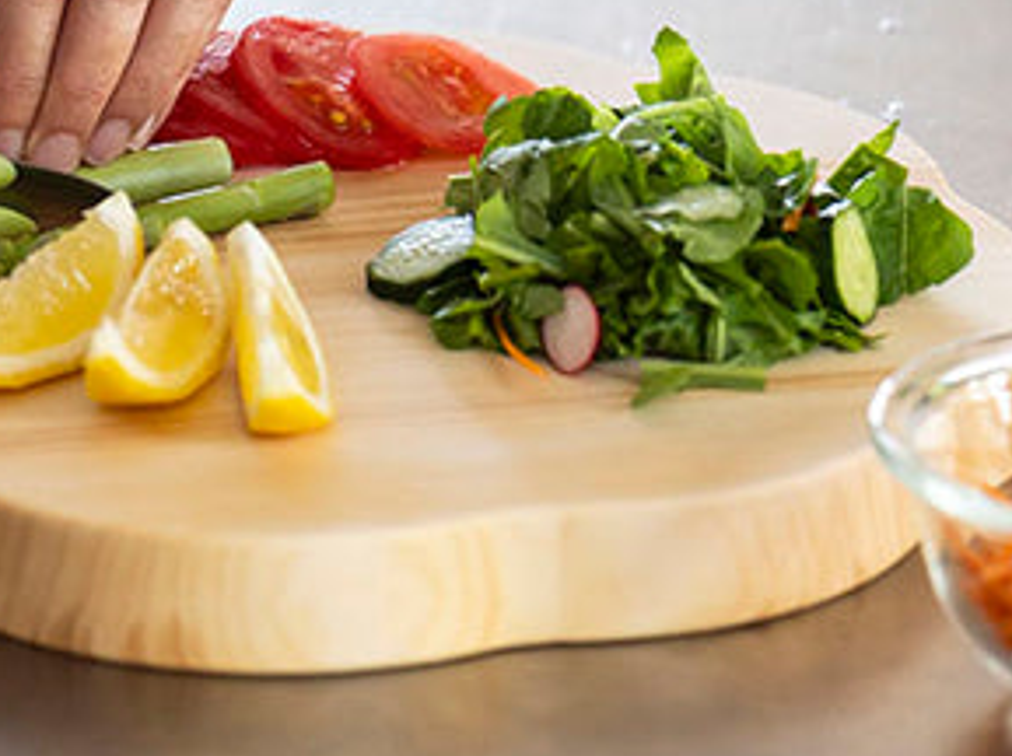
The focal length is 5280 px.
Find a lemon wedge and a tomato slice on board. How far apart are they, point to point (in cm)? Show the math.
Lemon wedge: pixel (40, 306), depth ~ 118.4 cm
Tomato slice on board: pixel (313, 92), depth ~ 131.5 cm
Gap across the image ~ 7.8 cm
Depth gap = 131.5 - 118.4 = 13.1 cm
Total distance = sqrt(gap across the image**2 + depth gap**2) = sqrt(7.8**2 + 13.1**2) = 15.2 cm
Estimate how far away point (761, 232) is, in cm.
119.2
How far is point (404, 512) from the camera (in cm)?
111.4
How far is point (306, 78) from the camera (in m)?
1.32
